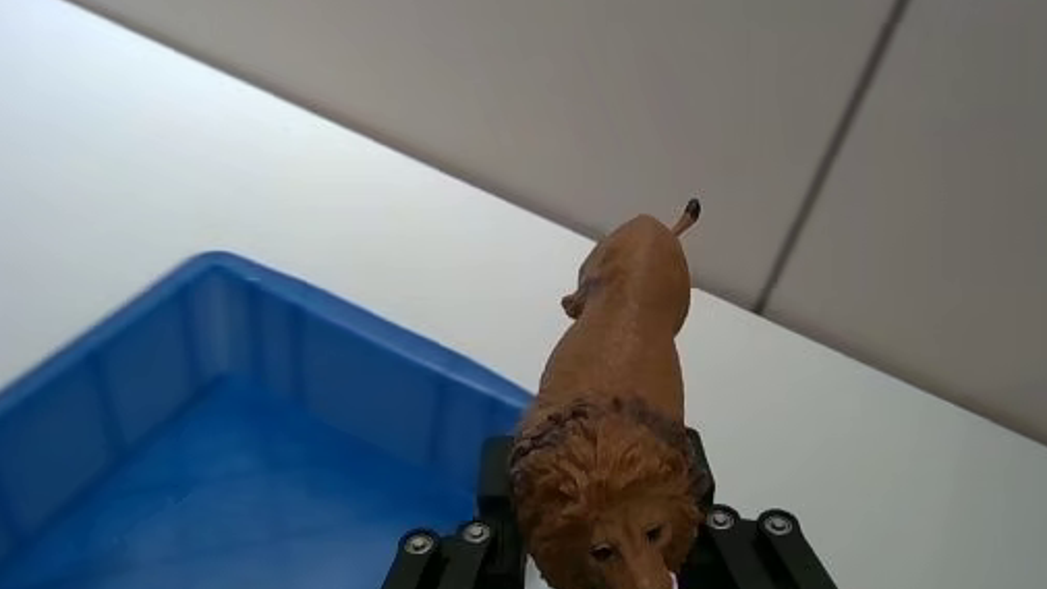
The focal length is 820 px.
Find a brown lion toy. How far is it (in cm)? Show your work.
Position in the image: (623, 382)
Opposite edges: (525, 416), (683, 412)
Span in pixels = √((683 − 525)² + (416 − 412)²) = 158 px
True span ≈ 2.8 cm
Depth = focal length × true span ÷ span in pixels = 820 × 2.8 ÷ 158 = 14.5 cm
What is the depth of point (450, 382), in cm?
33.6
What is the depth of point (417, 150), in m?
0.592
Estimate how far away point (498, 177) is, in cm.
57.4
